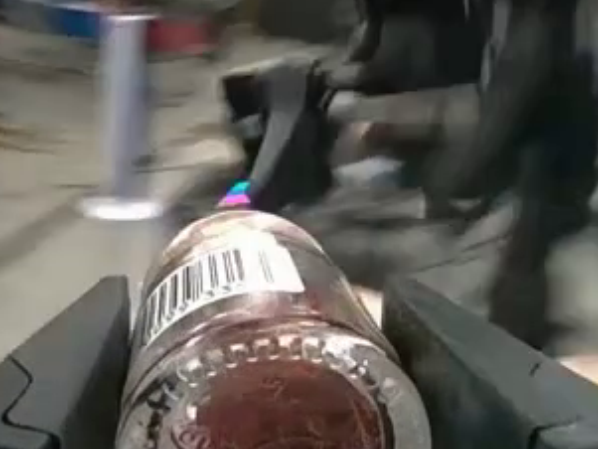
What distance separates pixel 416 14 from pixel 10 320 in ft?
7.024

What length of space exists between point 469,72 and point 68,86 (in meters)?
4.981

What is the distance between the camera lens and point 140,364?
78 millimetres

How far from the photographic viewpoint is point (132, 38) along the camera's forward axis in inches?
108.83

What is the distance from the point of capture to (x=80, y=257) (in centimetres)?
258.4

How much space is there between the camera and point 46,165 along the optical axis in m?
3.454

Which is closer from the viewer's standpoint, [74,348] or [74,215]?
[74,348]

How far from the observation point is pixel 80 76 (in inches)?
196.81

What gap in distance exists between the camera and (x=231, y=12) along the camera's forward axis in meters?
4.946

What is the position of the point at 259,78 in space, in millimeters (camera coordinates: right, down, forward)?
(-20, -70, 305)

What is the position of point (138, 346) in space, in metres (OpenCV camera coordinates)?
(-0.021, 0.016, 0.083)

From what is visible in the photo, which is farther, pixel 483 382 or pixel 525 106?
pixel 525 106

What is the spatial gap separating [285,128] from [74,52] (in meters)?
5.130

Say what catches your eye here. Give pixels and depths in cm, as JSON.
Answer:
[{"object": "small spice jar", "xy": [269, 432], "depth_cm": 7.7}]

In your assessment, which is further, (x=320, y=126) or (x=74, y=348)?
(x=320, y=126)

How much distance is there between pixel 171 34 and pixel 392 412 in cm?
516.5

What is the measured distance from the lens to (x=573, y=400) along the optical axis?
0.071 meters

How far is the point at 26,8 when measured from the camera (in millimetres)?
4635
